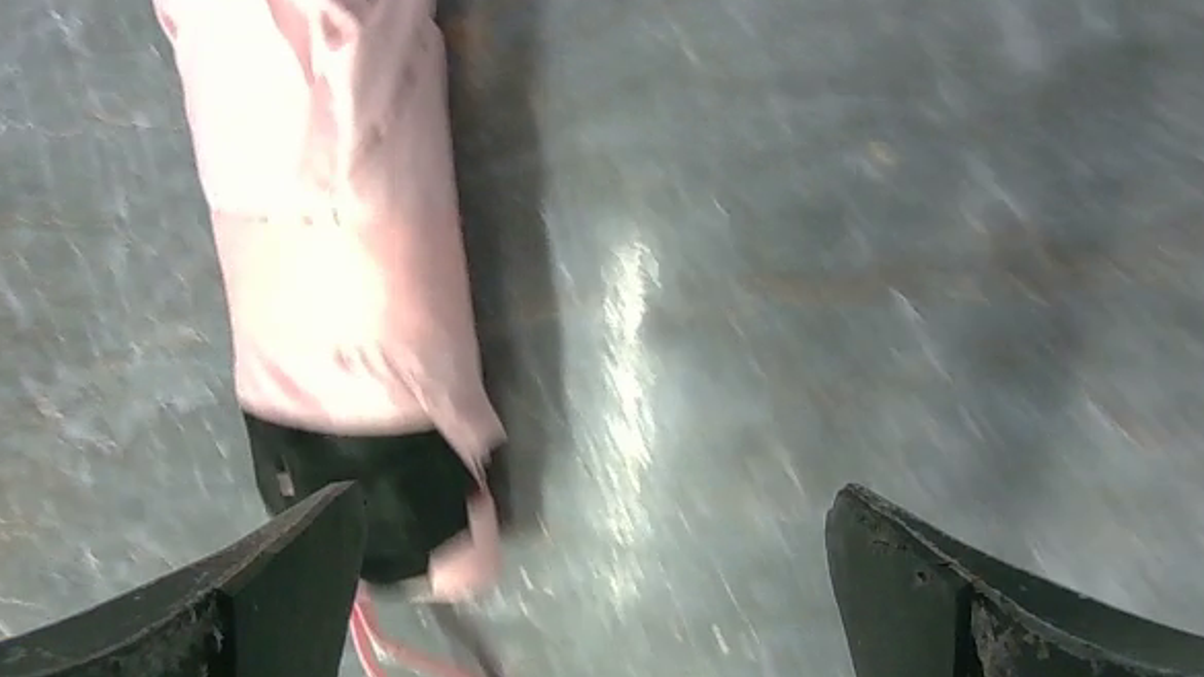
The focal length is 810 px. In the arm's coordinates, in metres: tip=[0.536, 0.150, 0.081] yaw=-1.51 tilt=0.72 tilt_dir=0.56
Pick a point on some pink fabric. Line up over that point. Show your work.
Pink fabric: at (295, 13)
Spot straight below the gripper: (695, 411)
Offset right in the picture ≈ -0.078 m
Offset up in the picture ≈ 0.094 m
Picture right, in the arm's axes = (cos(yaw), sin(yaw)) = (cos(-1.51), sin(-1.51)) = (0.061, -0.998)
Picture up, in the arm's axes = (-sin(yaw), cos(yaw)) = (0.998, 0.061)
Move = offset right × picture right + offset up × picture up = -0.078 × (0.061, -0.998) + 0.094 × (0.998, 0.061) = (0.089, 0.084) m
Target = tip + move = (0.536, 0.150) + (0.089, 0.084) = (0.625, 0.234) m
Distance to move = √(0.089² + 0.084²) = 0.122 m
Lined up already (within 0.02 m)? 0.122 ≥ 0.02, so no
